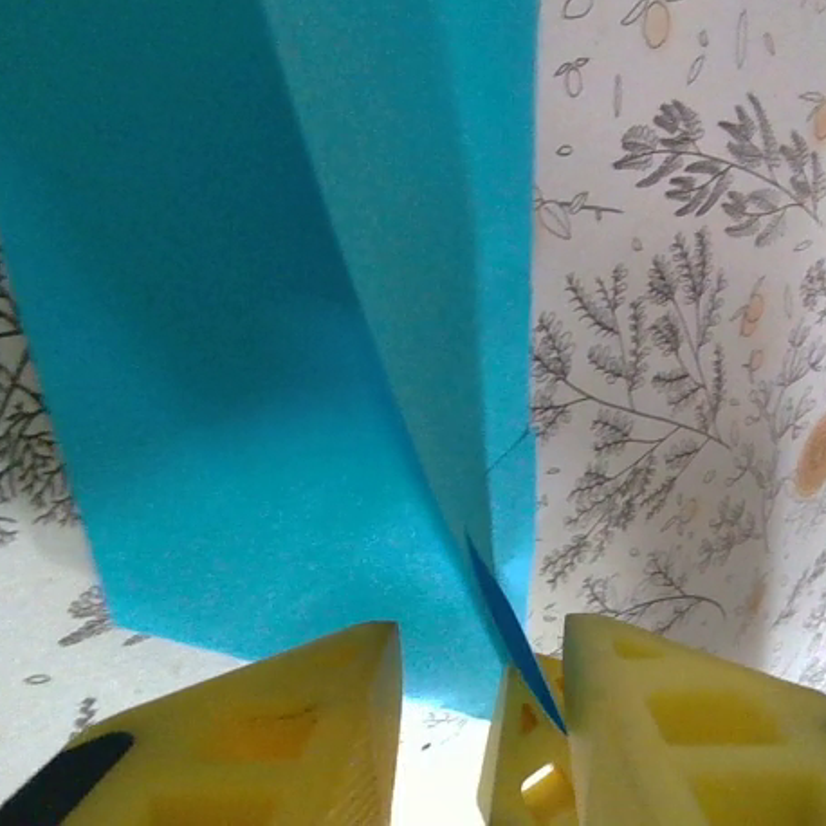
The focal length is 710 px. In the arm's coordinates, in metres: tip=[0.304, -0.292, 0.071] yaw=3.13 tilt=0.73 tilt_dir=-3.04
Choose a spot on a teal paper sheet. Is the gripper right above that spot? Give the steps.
Teal paper sheet: pixel (253, 482)
Where the gripper would land: (306, 513)
Gap right in the image ≈ -0.008 m
Gap up in the image ≈ 0.009 m
Image right, in the arm's axes = (cos(yaw), sin(yaw)) = (cos(3.13), sin(3.13)) = (-1.000, 0.012)
Image up, in the arm's axes = (-sin(yaw), cos(yaw)) = (-0.012, -1.000)
Move = gap right * image right + gap up * image up = -0.008 * (-1.000, 0.012) + 0.009 * (-0.012, -1.000) = (0.008, -0.009) m
New position = tip + move = (0.304, -0.292) + (0.008, -0.009) = (0.312, -0.301) m
Distance to move = sqrt(0.008^2 + (-0.009)^2) = 0.012 m
Lined up (within 0.02 m)? 0.012 < 0.02, so yes
